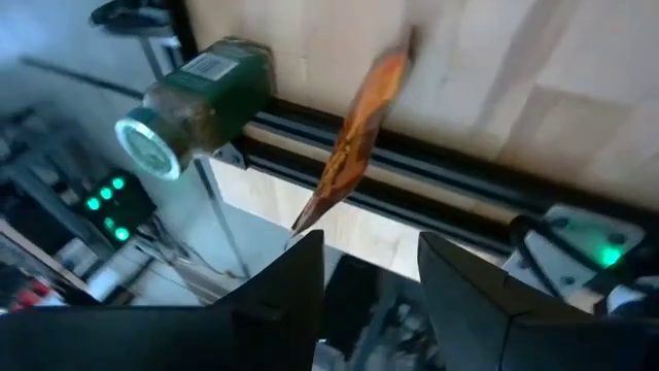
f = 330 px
distance from fingertips to the green jar: 137 millimeters.
